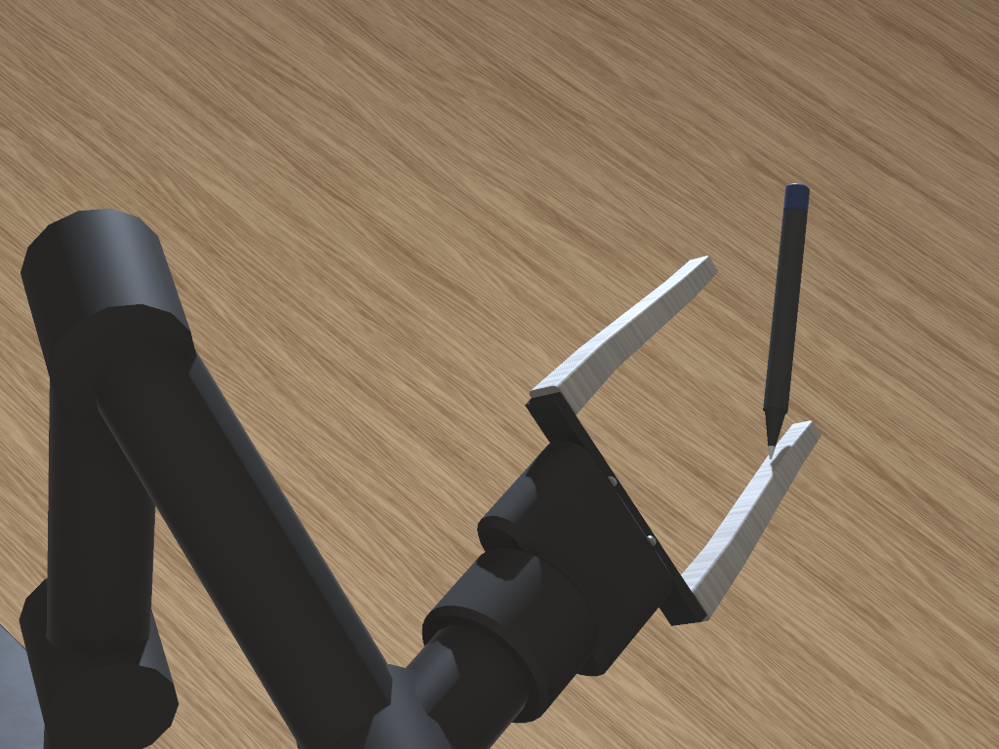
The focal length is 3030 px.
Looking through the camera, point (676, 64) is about 3.92 m away.
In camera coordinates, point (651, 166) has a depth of 3.73 m.
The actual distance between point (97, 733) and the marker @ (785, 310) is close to 0.38 m.
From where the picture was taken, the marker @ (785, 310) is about 1.45 m away.
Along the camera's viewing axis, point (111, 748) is 1.44 m out.
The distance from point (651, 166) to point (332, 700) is 2.53 m.
